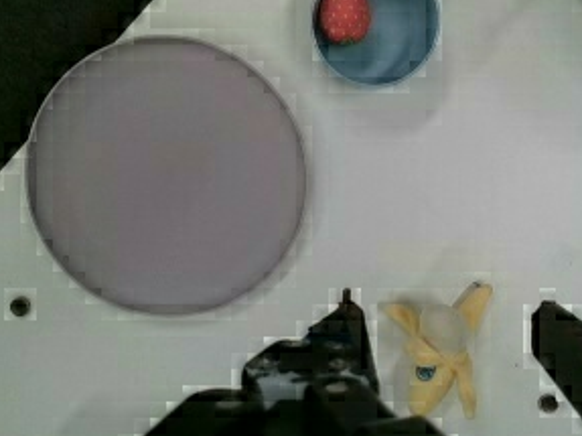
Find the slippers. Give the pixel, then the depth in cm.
not in frame
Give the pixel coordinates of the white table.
x=540, y=183
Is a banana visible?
yes
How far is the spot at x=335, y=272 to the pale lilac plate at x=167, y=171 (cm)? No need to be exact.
about 18 cm
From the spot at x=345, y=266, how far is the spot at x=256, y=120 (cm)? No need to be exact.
about 16 cm
